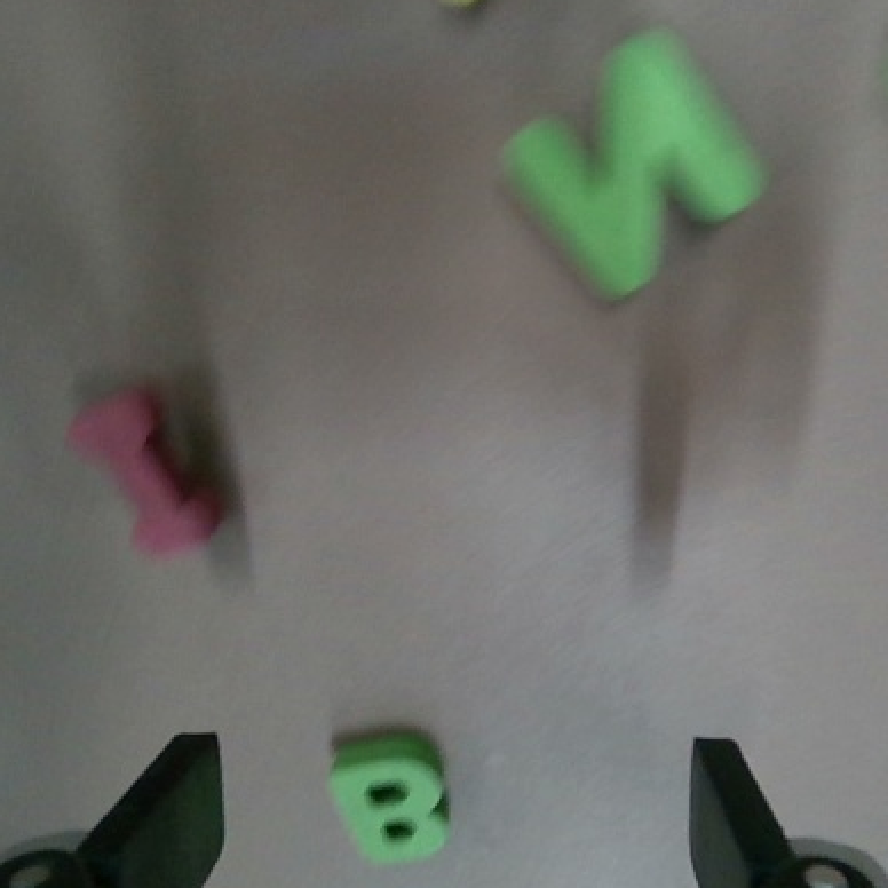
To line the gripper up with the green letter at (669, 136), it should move 35 mm to the right and 115 mm up.
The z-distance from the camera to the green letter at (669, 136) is 139 mm.
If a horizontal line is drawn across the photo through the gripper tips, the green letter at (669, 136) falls above it.
